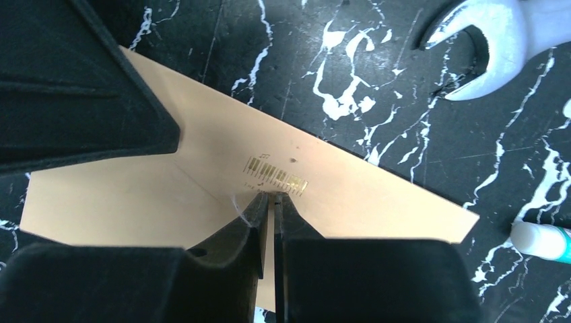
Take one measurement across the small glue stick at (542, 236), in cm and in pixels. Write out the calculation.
Real size ≈ 1.8 cm
Edges: (539, 256), (545, 224)
Apparent size = √((545 - 539)² + (256 - 224)²) = 33 px
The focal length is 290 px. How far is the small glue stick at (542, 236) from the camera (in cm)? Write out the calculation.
Distance from the camera = focal length · real size / apparent size = 290 · 1.8 / 33 = 15.8 cm
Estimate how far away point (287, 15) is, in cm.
12.3
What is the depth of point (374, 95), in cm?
13.8
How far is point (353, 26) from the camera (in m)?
0.126
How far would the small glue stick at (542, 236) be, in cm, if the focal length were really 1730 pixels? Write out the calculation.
Distance from the camera = focal length · real size / apparent size = 1730 · 1.8 / 33 = 94.4 cm
